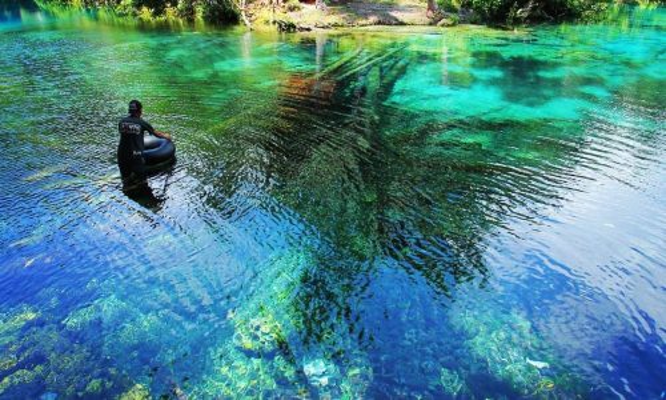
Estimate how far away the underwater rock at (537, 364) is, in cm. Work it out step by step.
Edges: (526, 361), (549, 366)
Actual size ≈ 35.6 cm
Size in the image = √((549 - 526)² + (366 - 361)²) = 24 px
Focal length ≈ 490 px
Distance = focal length · actual size / size in the image = 490 · 35.6 / 24 = 726.8 cm
